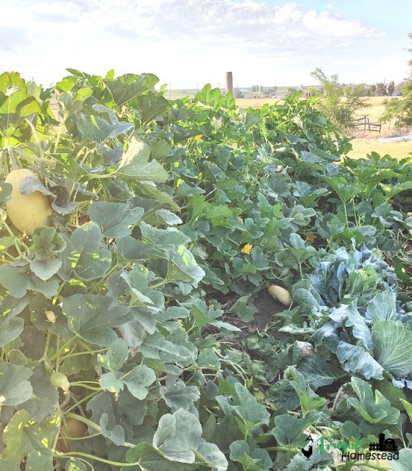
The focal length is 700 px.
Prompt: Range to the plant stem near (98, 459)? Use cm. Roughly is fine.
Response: 208cm

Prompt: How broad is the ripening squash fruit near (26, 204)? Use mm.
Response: 122mm

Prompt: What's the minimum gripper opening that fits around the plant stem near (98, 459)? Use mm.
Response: 13mm

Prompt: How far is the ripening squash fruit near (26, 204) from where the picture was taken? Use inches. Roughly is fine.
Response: 81in

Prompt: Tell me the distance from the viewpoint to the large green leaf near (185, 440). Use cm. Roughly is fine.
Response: 214cm

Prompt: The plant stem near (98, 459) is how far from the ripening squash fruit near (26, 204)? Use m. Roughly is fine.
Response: 0.78m

